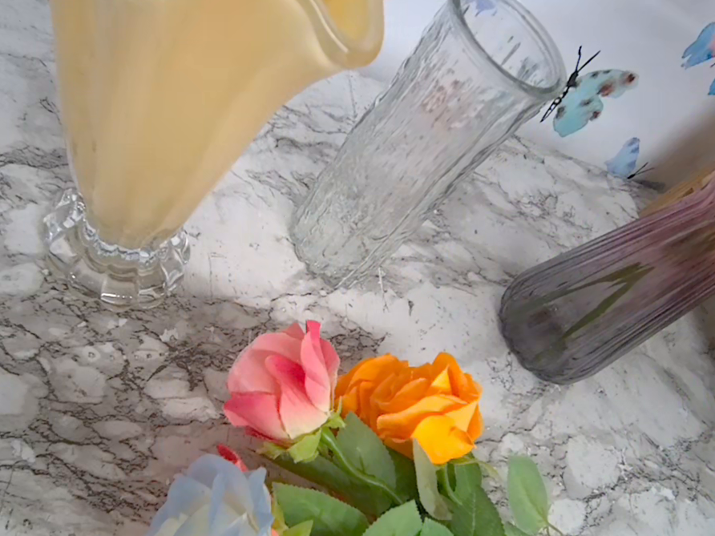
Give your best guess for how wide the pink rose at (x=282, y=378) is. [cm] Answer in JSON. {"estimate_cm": 5.1}
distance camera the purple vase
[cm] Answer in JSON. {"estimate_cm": 41.3}
